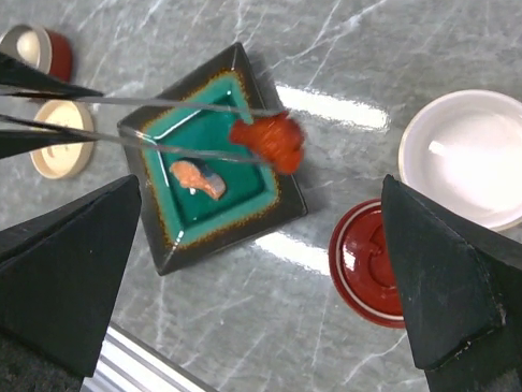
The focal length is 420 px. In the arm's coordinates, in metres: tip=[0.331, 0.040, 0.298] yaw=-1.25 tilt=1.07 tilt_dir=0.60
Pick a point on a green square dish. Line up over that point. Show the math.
Green square dish: at (187, 227)
Where the gripper would land: (403, 189)
Gap right in the image ~ -0.246 m
Gap up in the image ~ -0.045 m
Image right, in the arm's axes = (cos(yaw), sin(yaw)) = (cos(-1.25), sin(-1.25)) = (0.315, -0.949)
Image up, in the arm's axes = (-sin(yaw), cos(yaw)) = (0.949, 0.315)
Move = gap right * image right + gap up * image up = -0.246 * (0.315, -0.949) + (-0.045) * (0.949, 0.315) = (-0.120, 0.219) m
Goal = tip + move = (0.331, 0.040) + (-0.120, 0.219) = (0.211, 0.259) m
Distance to move = sqrt((-0.120)**2 + 0.219**2) = 0.250 m
Lined up before the move (within 0.02 m)? 0.250 >= 0.02, so no
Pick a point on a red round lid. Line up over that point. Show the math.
Red round lid: at (364, 280)
Where the gripper would land: (403, 189)
Gap right in the image ~ -0.038 m
Gap up in the image ~ -0.088 m
Image right, in the arm's axes = (cos(yaw), sin(yaw)) = (cos(-1.25), sin(-1.25)) = (0.315, -0.949)
Image up, in the arm's axes = (-sin(yaw), cos(yaw)) = (0.949, 0.315)
Move = gap right * image right + gap up * image up = -0.038 * (0.315, -0.949) + (-0.088) * (0.949, 0.315) = (-0.095, 0.008) m
Goal = tip + move = (0.331, 0.040) + (-0.095, 0.008) = (0.236, 0.048) m
Distance to move = sqrt((-0.095)**2 + 0.008**2) = 0.095 m
Lined up before the move (within 0.02 m)? 0.095 >= 0.02, so no
